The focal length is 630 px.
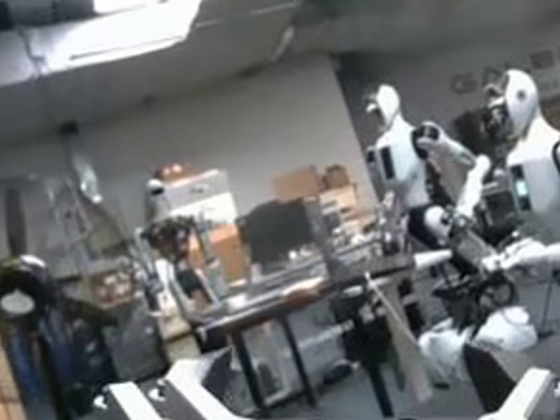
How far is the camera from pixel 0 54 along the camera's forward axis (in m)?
5.673

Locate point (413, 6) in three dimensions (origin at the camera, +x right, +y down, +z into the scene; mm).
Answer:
(1376, -2085, 6389)

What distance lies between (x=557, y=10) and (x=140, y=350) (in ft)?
17.394

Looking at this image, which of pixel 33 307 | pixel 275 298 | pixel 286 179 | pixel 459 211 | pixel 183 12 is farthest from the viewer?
pixel 286 179

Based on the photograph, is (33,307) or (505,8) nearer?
(33,307)

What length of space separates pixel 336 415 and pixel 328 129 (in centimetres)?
394.1

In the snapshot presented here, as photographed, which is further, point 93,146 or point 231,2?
point 93,146

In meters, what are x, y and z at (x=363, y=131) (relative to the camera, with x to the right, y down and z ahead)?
(0.894, -0.832, 6.647)

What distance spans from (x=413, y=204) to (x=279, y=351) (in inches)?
56.89

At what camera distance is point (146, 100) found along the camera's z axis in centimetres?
678.4

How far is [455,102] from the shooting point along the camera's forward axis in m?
6.339

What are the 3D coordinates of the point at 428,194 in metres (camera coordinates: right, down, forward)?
(0.740, -0.076, 3.085)

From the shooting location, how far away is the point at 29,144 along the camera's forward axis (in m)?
6.889

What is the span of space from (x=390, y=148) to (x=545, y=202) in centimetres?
110.1

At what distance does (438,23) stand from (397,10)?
0.436 m

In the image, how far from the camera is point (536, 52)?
619.2 centimetres

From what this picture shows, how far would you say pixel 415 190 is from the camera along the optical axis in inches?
118.48

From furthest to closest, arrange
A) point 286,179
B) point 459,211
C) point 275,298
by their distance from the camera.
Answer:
point 286,179 → point 459,211 → point 275,298

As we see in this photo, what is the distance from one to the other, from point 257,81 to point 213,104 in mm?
526

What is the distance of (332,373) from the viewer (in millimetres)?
3948

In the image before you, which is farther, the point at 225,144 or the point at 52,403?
the point at 225,144

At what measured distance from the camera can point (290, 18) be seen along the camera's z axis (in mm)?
6411

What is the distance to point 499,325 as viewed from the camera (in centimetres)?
288.5
